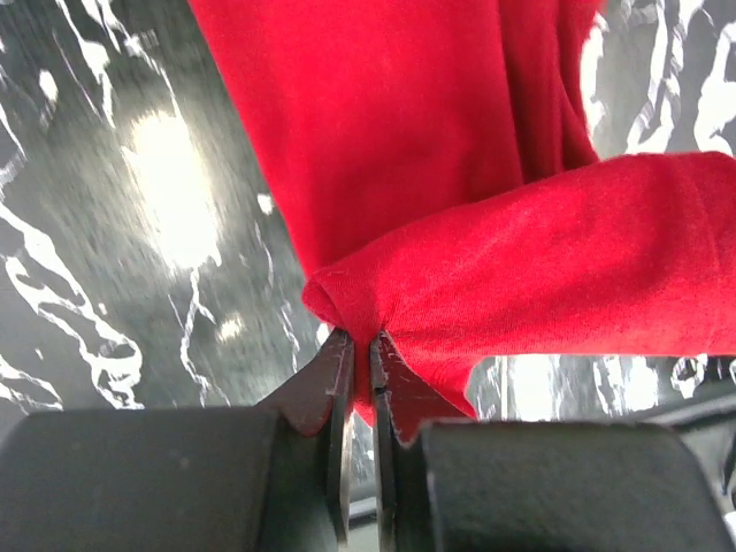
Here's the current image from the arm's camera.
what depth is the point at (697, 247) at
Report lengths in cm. About 15.3 cm.
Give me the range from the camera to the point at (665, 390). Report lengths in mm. About 308 mm.
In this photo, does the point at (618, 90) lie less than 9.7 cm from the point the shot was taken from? No.
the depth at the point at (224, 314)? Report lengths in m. About 0.221 m.
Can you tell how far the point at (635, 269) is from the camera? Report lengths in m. About 0.156 m.
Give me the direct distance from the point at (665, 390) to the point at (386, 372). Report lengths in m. About 0.294 m.
